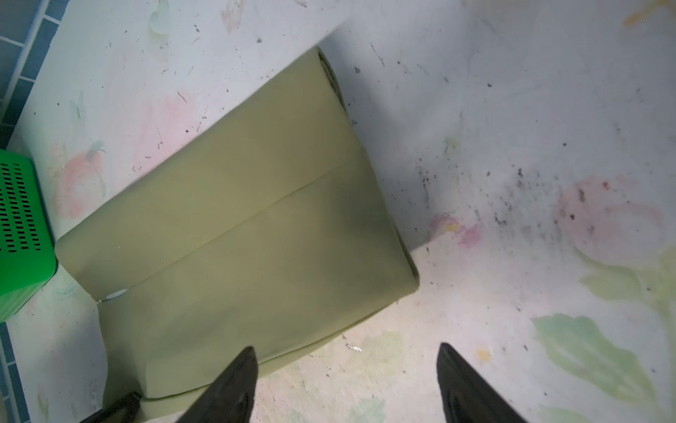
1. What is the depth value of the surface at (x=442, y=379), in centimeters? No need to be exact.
9 cm, roughly.
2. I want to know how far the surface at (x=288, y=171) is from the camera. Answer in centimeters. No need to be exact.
That's 17 cm.
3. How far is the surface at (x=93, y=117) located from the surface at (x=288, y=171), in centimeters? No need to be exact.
It comes to 33 cm.
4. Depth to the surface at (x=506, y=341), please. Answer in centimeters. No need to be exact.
Somewhere near 13 cm.
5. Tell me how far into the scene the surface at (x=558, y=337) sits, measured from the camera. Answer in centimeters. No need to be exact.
12 cm from the camera.
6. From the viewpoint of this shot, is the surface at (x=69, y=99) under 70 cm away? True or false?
True
